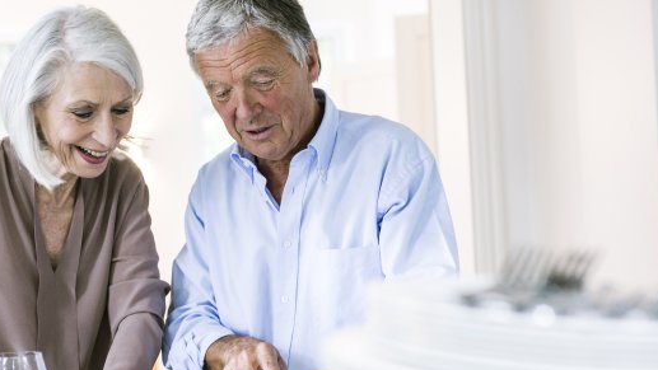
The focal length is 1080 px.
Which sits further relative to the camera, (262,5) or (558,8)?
(558,8)

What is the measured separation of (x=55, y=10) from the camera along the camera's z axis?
205 cm

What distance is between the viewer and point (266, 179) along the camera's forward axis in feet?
7.14

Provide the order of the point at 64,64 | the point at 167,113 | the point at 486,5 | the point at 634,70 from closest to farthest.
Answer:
the point at 64,64 < the point at 634,70 < the point at 486,5 < the point at 167,113

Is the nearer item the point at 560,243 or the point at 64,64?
the point at 64,64

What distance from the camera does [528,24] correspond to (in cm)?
404

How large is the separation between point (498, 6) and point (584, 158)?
0.72 metres

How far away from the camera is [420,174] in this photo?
206cm

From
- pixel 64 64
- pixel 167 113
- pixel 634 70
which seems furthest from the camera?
pixel 167 113

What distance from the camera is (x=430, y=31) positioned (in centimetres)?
426

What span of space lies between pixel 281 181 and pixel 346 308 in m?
0.31

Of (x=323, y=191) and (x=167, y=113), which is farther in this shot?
(x=167, y=113)

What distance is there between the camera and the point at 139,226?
2.17 metres

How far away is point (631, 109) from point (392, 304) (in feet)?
9.19

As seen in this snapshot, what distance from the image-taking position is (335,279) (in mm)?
2044

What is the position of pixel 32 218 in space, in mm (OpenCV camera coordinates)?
(-582, 65, 2089)

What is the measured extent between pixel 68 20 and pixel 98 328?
1.98ft

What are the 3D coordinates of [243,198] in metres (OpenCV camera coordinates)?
(-0.17, 0.03, 2.17)

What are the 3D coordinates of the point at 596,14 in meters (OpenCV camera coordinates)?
(0.87, -0.56, 3.57)

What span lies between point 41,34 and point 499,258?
244 centimetres

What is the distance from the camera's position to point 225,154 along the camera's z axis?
2231mm

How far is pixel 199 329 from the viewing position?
6.67 ft

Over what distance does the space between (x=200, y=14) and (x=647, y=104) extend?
1.71m
